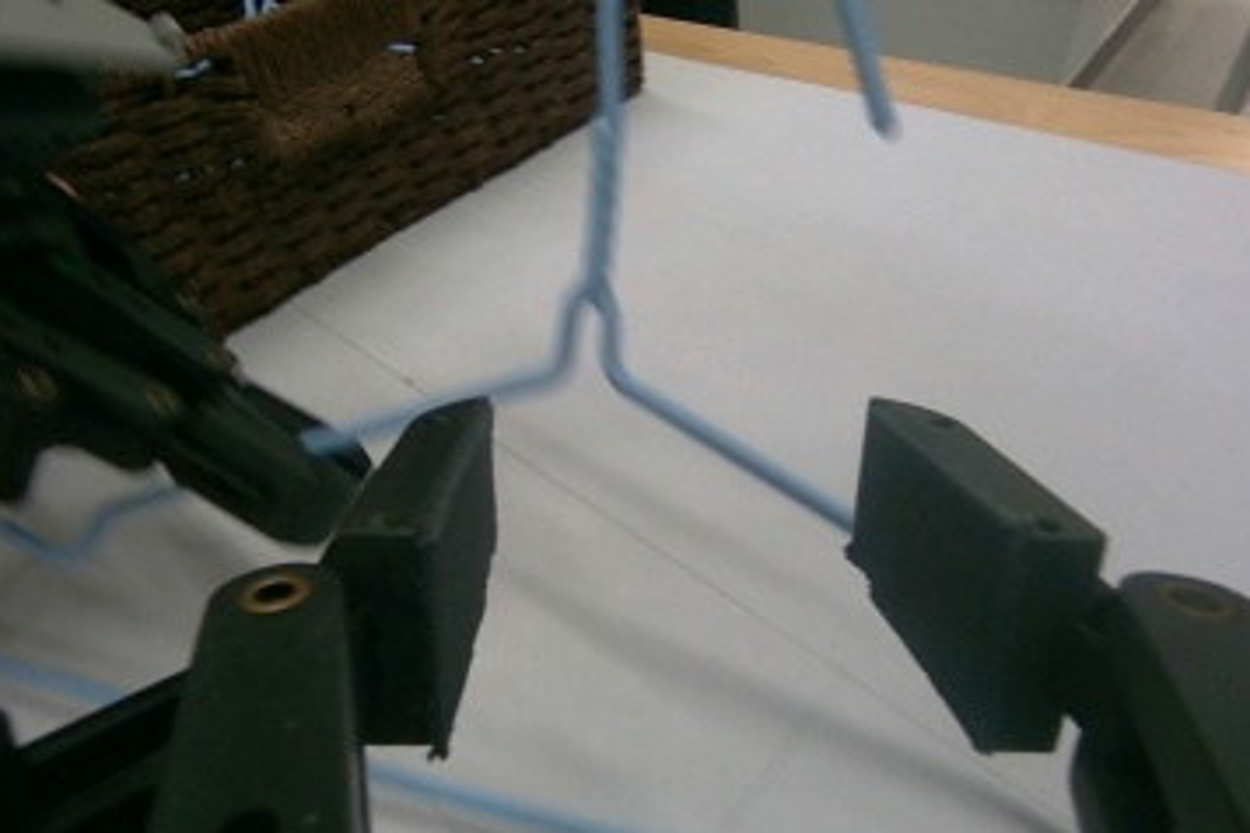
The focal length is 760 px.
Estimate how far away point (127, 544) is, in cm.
26.0
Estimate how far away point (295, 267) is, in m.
0.345
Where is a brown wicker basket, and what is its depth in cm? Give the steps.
Pixel: (355, 110)
Edges: (64, 164), (516, 164)
Apparent size = 516 - 64 = 452 px
True size ~ 20.5 cm
Distance from the camera = focal length * true size / apparent size = 760 * 20.5 / 452 = 34.5 cm
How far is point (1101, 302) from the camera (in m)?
0.280
